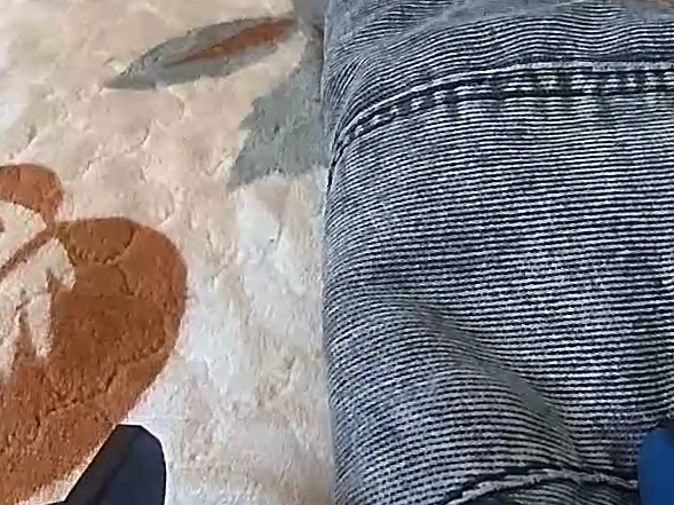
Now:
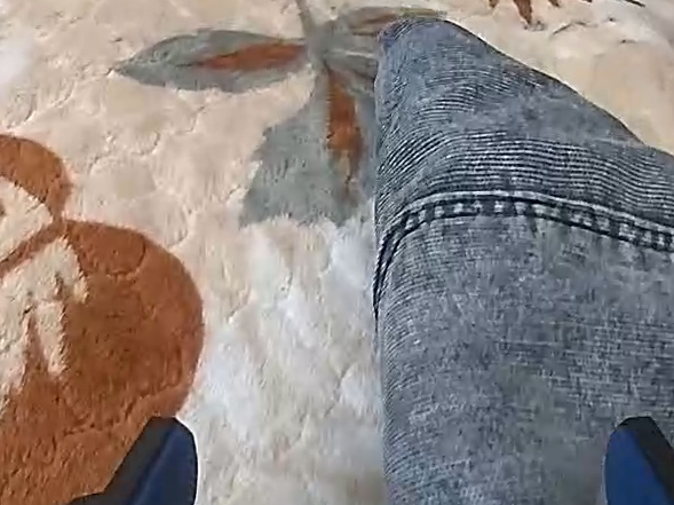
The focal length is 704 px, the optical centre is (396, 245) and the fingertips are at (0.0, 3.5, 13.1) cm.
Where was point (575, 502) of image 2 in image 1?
[530, 421]
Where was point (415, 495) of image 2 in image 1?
[347, 428]
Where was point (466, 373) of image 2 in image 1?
[385, 295]
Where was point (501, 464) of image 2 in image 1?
[436, 380]
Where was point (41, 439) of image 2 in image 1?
[25, 419]
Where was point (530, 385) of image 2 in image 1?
[463, 301]
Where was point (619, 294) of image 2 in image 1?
[568, 173]
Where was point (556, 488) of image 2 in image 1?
[505, 405]
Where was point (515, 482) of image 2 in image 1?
[454, 399]
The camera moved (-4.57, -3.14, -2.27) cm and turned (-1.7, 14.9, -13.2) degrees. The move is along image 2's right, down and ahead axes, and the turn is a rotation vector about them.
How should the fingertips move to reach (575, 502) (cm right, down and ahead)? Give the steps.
Same point in image 1: (530, 421)
Lens distortion: significant, but it mostly cancels in the depth
With the camera's turn undone = (530, 421) rotated by (1.7, -14.9, 13.2) degrees = (306, 402)
Parallax in x = 306 - 575 = -269 px
Pixels from centre = 306 - 396 = -90 px
Depth = (focal length * move right - pixels from centre * move ahead) / parallax = (704 * (-4.57) - (-90) * (-2.27)) / (-269) = (-3217.28 - 204.3) / (-269) = -3421.58 / (-269) = 12.7 cm
Right of the camera ~ 3.5 cm
Down from the camera ~ 5.0 cm
From the fingertips = (right, down, depth) - fingertips = (3.5, 5.0, 12.7) - (0.0, 3.5, 13.1) = (3.5, 1.5, -0.4) cm
Between the fingers? maybe
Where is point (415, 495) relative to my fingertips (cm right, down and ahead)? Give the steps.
Same point in image 1: (347, 428)
Lens distortion: small
With the camera's turn undone = (347, 428) rotated by (1.7, -14.9, 13.2) degrees = (116, 378)
Parallax in x = 116 - 415 = -299 px
Pixels from centre = 116 - 396 = -280 px
Depth = (focal length * move right - pixels from centre * move ahead) / parallax = (704 * (-4.57) - (-280) * (-2.27)) / (-299) = (-3217.28 - 635.6) / (-299) = -3852.88 / (-299) = 12.9 cm
Right of the camera ~ 0.4 cm
Down from the camera ~ 4.8 cm
From the fingertips = (right, down, depth) - fingertips = (0.4, 4.8, 12.9) - (0.0, 3.5, 13.1) = (0.4, 1.3, -0.2) cm
Between the fingers? maybe
